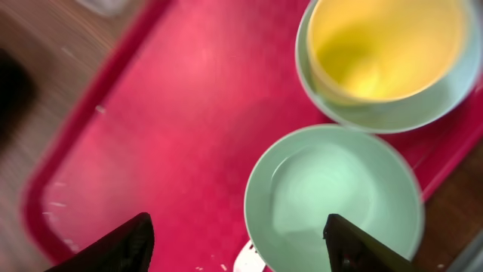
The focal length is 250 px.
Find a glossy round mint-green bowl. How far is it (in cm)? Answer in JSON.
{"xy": [331, 200], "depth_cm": 21.6}
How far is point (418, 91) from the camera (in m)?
0.129
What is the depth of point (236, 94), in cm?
23.5
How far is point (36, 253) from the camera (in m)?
0.269
